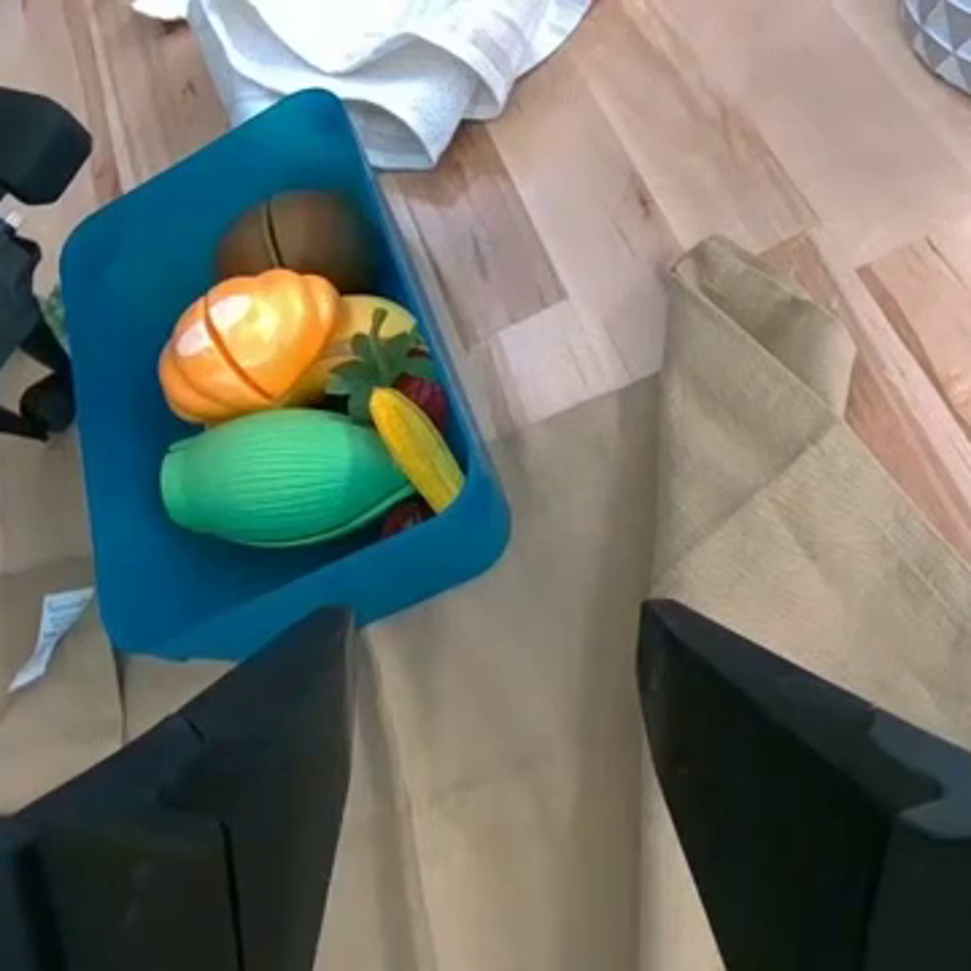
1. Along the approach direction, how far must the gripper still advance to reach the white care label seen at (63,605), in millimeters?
222 millimeters
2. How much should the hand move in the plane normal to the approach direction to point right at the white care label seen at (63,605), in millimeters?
159 millimeters to the left, then 116 millimeters down
